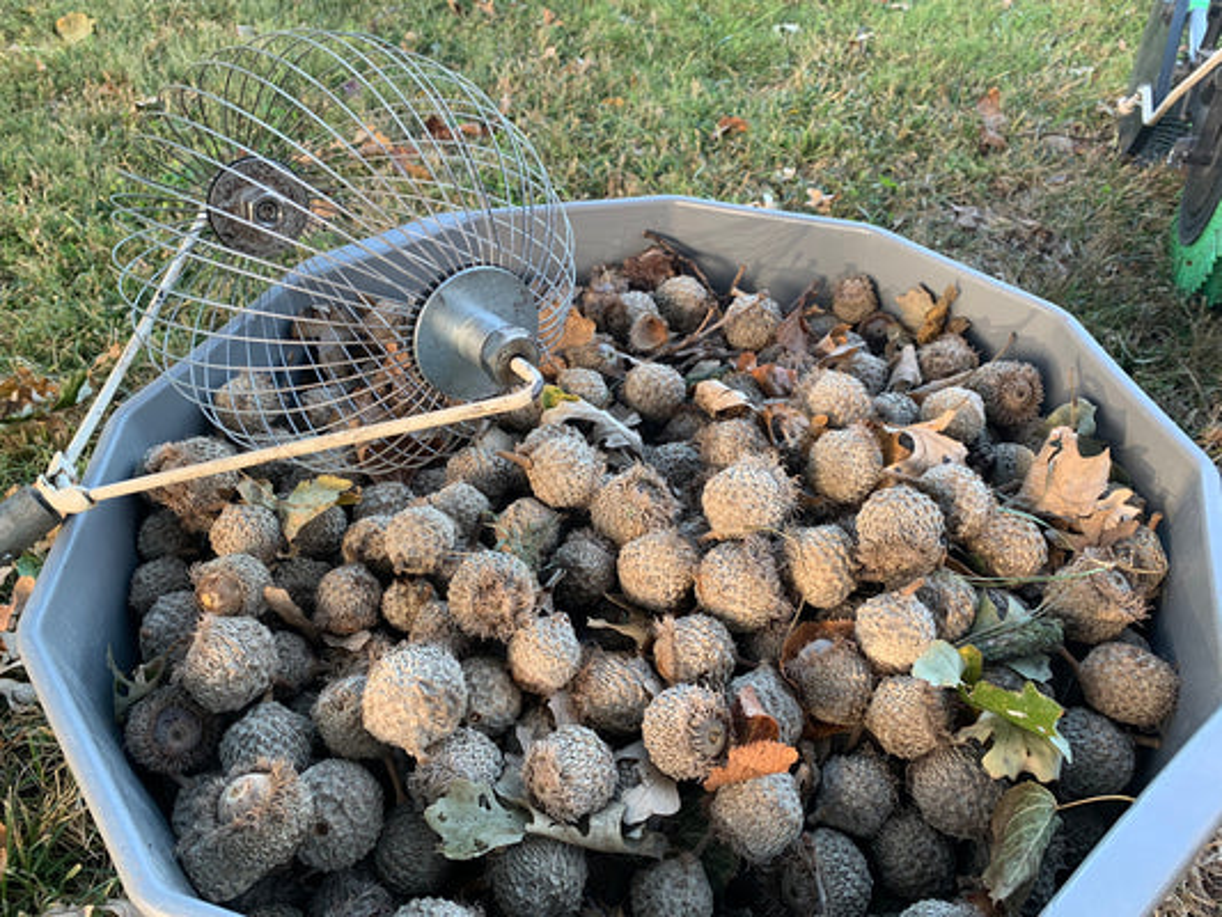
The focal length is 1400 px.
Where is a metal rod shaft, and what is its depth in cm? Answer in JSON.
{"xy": [308, 445], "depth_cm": 60.9}
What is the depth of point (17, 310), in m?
0.954
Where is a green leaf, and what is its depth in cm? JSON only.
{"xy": [1019, 842], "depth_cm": 55.6}
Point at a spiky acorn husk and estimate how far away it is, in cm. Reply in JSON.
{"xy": [248, 833], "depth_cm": 54.0}
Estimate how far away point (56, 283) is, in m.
0.969
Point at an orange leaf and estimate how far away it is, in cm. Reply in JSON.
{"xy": [753, 764], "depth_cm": 56.2}
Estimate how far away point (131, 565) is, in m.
0.695
